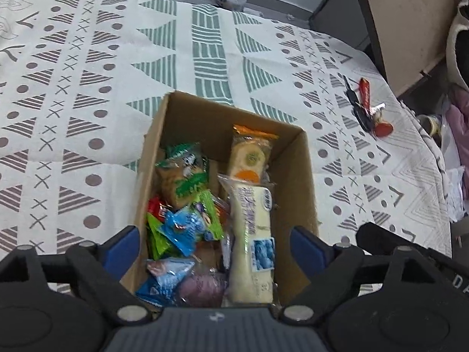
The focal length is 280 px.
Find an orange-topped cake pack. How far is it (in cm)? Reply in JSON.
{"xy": [251, 155], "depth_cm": 29.6}
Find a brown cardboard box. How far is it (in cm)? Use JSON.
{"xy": [299, 167], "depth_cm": 29.6}
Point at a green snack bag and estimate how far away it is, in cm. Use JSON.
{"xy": [182, 175], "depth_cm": 27.2}
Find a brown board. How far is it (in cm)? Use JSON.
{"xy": [410, 10], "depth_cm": 48.8}
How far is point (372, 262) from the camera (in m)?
0.083
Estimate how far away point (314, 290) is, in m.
0.069
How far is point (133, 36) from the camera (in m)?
0.423
